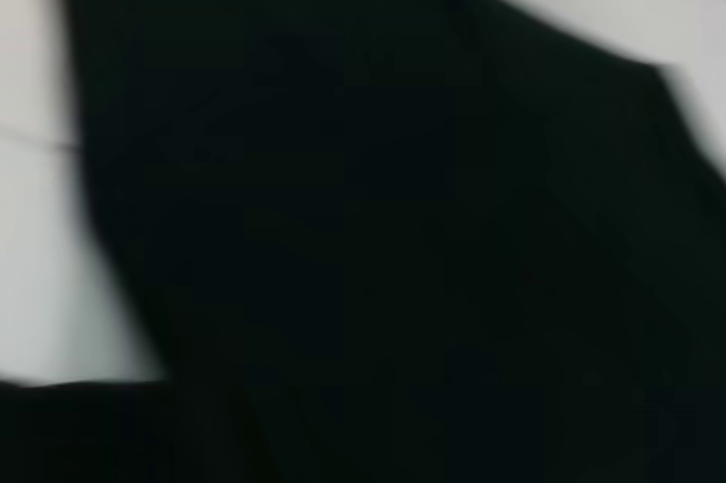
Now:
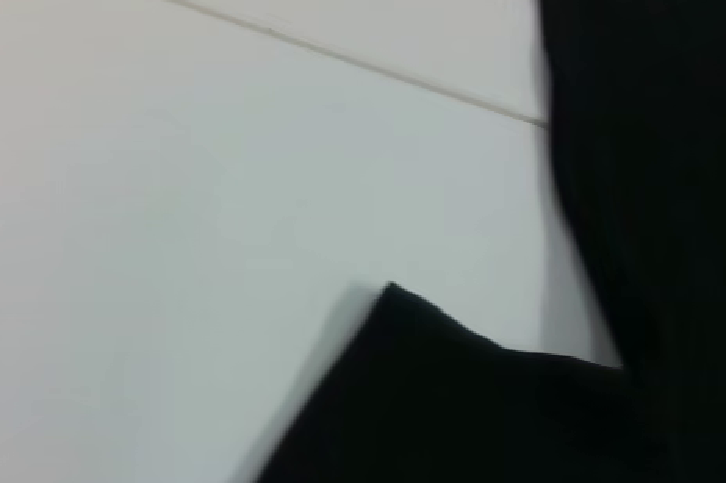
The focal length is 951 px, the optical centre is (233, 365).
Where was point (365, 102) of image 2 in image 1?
out of view
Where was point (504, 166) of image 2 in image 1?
[16, 196]
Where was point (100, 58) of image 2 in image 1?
out of view
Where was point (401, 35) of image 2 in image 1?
out of view
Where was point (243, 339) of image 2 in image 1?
out of view
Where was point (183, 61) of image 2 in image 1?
out of view
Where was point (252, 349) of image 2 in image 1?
out of view
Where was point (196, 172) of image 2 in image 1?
out of view
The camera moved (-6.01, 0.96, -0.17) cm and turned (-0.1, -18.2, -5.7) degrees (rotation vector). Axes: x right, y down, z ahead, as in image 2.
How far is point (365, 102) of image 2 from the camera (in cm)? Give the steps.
Same point in image 1: out of view, so can't triangulate
Estimated depth ≈ 35.1 cm
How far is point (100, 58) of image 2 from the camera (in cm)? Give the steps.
Same point in image 1: out of view, so can't triangulate
Estimated depth ≈ 32.2 cm
